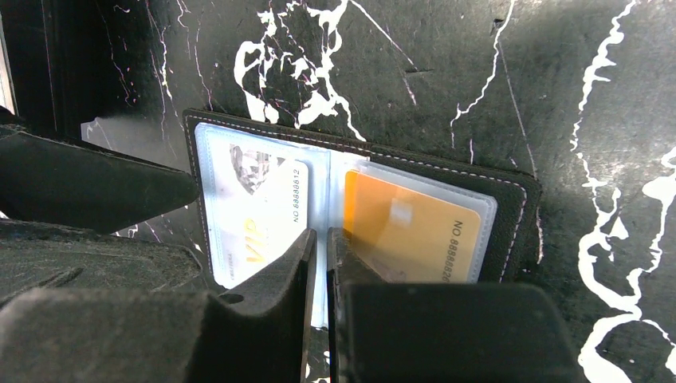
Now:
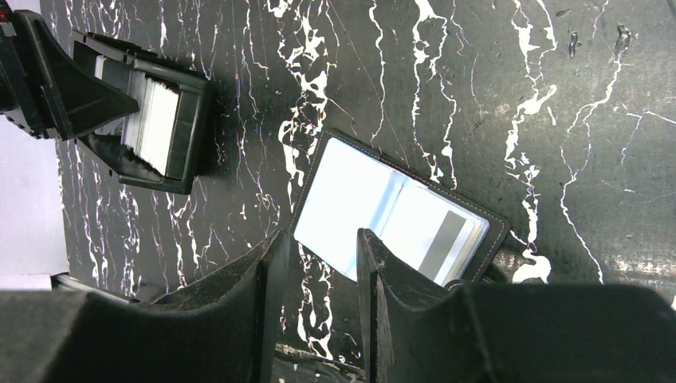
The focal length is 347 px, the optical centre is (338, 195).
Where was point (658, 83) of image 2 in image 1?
out of view
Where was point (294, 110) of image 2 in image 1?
[266, 19]
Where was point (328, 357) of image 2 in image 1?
out of view
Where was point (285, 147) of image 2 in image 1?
[250, 98]
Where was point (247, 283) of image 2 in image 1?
on the gripper
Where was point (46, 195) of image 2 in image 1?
out of view
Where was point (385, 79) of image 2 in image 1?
out of view
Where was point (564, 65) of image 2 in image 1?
out of view
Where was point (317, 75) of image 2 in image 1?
out of view
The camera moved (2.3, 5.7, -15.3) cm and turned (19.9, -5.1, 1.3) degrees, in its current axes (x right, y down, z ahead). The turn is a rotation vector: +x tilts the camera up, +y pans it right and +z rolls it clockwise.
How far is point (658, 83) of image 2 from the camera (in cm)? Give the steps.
Same point in image 1: out of view, so can't triangulate
Estimated depth ≈ 17.3 cm
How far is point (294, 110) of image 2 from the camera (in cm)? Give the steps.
Same point in image 1: (266, 19)
Lens distortion: small
Without the rotation = (266, 19) rotated by (-19.9, 5.1, -1.3) degrees = (301, 155)
Shift in y = 155 - 110 = 45 px
Pixels from centre = 155 - 195 = -40 px
Depth = (focal length * move down - pixels from centre * move ahead) / shift = (347 * 5.7 - (-40) * (-15.3)) / 45 = (1977.9 - 612) / 45 = 1365.9 / 45 = 30.4 cm
